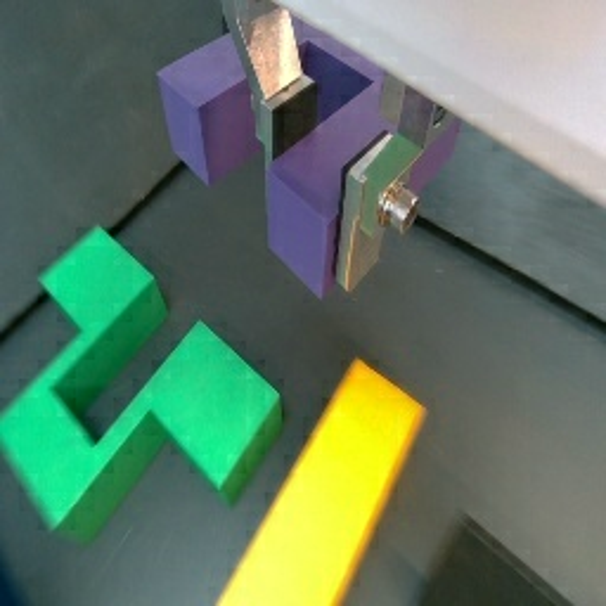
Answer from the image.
From the camera, how far is the surface at column 74, row 432?
(A) 18.6cm
(B) 28.2cm
(C) 42.8cm
(D) 12.2cm
A
Estimate depth: the surface at column 394, row 178.
(A) 18.9cm
(B) 11.0cm
B
From where this photo was taken, how far away is the surface at column 353, row 121?
(A) 14.8cm
(B) 6.9cm
(C) 31.6cm
A
Identify whichever of the surface at column 491, row 387 and the surface at column 387, row 282 lies farther from the camera.
(A) the surface at column 387, row 282
(B) the surface at column 491, row 387
A
which one is more distant the surface at column 436, row 178 or the surface at column 450, row 368
(A) the surface at column 436, row 178
(B) the surface at column 450, row 368
A
